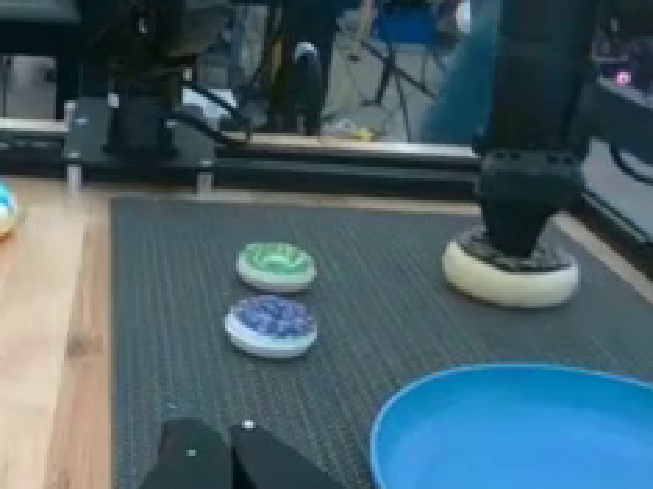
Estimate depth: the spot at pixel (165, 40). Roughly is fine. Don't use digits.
sixty-eight centimetres

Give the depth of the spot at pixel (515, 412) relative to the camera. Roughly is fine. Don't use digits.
forty-two centimetres

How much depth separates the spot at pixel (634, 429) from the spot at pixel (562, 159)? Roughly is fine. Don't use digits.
fifteen centimetres

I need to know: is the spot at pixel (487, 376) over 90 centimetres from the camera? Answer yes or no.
no

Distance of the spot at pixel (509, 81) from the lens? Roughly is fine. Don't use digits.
fifty-eight centimetres

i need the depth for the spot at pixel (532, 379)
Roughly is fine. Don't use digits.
forty-three centimetres

